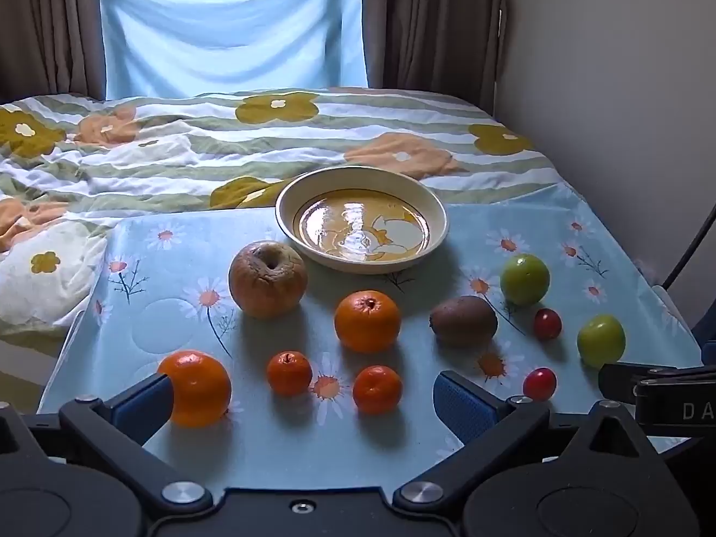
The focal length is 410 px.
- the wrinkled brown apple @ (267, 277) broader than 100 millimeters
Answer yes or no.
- No.
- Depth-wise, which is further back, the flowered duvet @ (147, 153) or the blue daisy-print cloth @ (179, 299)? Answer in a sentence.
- Given the flowered duvet @ (147, 153) and the blue daisy-print cloth @ (179, 299), the farther one from the lens is the flowered duvet.
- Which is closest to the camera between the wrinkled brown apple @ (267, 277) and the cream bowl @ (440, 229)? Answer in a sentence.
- Between the wrinkled brown apple @ (267, 277) and the cream bowl @ (440, 229), the one more in the foreground is the wrinkled brown apple.
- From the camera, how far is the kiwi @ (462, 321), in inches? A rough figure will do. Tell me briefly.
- The depth of the kiwi @ (462, 321) is 13 inches.
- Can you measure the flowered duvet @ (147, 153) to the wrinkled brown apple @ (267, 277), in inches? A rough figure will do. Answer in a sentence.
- Between the flowered duvet @ (147, 153) and the wrinkled brown apple @ (267, 277), the distance is 35 inches.
